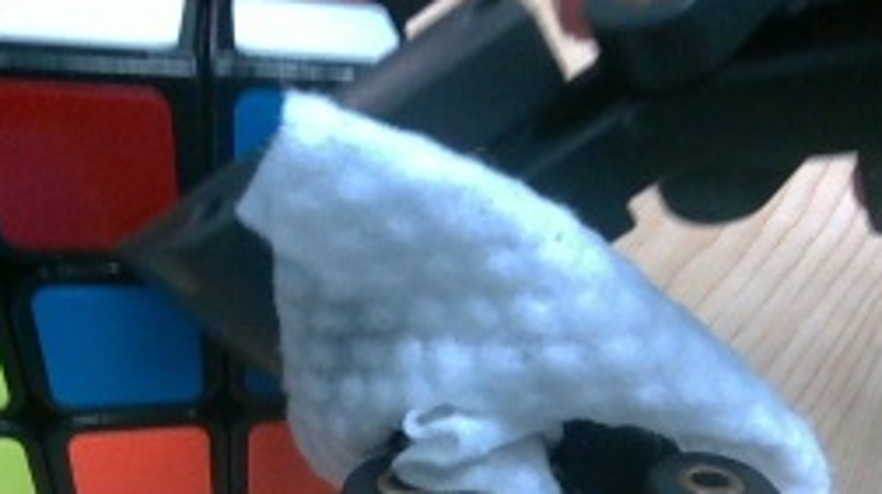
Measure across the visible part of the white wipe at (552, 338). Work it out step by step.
True size ≈ 3.0 cm
Endpoints: (430, 488), (619, 257)
Size in the image = √((619 − 430)² + (488 − 257)²) = 298 px
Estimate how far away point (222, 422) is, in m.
0.070
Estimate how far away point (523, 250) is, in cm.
6.4
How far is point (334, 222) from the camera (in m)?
0.060
